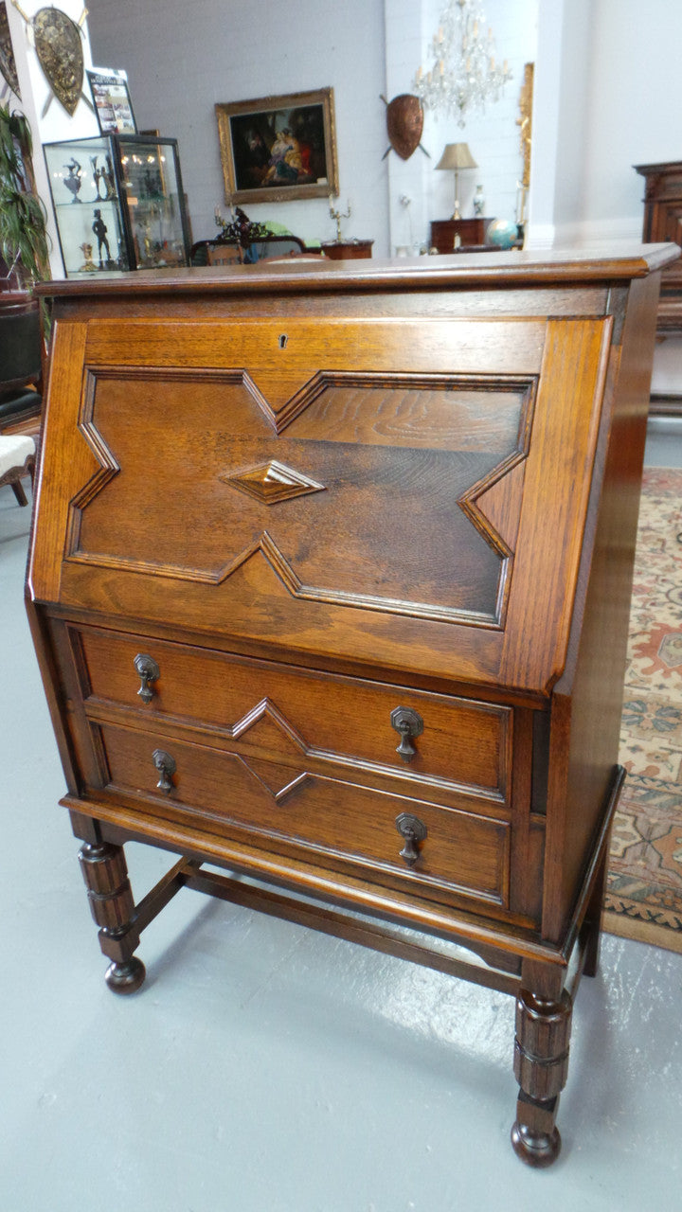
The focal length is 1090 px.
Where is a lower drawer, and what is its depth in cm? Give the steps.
Location: (311, 812)
Edge pixels: (99, 750), (508, 866)
Size in the image = √((508 − 99)² + (866 − 750)²) = 425 px
Real size ≈ 57.9 cm
Depth = focal length × real size / size in the image = 1090 × 57.9 / 425 = 148.5 cm
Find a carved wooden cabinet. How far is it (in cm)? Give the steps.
Location: (356, 602)
Edge pixels: (297, 268), (530, 1163)
Size in the image = √((530 − 297)² + (1163 − 268)²) = 925 px
Real size ≈ 115.5 cm
Depth = focal length × real size / size in the image = 1090 × 115.5 / 925 = 136.1 cm
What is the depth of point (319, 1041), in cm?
174.2
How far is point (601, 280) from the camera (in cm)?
114.7
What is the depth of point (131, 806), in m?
1.67
